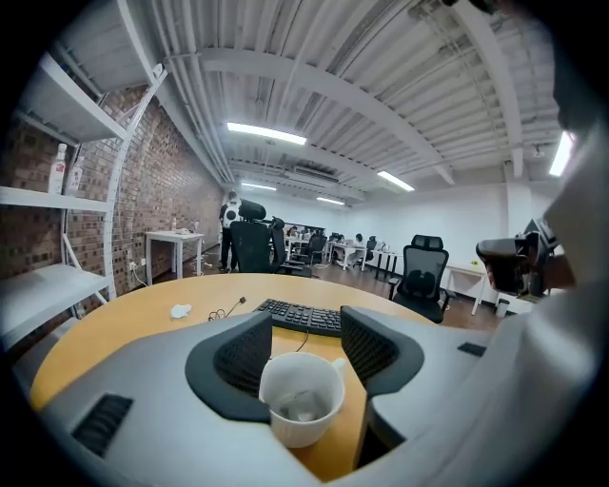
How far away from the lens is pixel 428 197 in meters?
3.143

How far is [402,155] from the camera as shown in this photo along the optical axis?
2.480 meters

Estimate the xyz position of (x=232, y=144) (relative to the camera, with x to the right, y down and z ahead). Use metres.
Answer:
(-1.675, -2.279, 2.736)

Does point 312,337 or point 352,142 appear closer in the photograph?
point 312,337

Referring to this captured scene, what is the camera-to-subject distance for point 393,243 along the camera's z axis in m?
4.135

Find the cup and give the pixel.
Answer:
[314, 433]

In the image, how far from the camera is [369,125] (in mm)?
1904

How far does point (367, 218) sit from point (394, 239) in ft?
4.438

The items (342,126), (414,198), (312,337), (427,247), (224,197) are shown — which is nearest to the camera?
(312,337)

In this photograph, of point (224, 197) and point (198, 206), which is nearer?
point (198, 206)

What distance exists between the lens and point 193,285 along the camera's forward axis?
0.461 meters

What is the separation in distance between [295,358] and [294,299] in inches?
15.08

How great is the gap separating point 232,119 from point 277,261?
2668mm

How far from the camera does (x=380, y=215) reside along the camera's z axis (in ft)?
15.296

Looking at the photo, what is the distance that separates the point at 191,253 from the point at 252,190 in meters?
2.780

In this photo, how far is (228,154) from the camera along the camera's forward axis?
3190mm

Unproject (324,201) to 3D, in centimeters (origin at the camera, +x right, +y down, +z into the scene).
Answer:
(73.9, -154.3, 522.0)

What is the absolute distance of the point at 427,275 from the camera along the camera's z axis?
4.132 ft
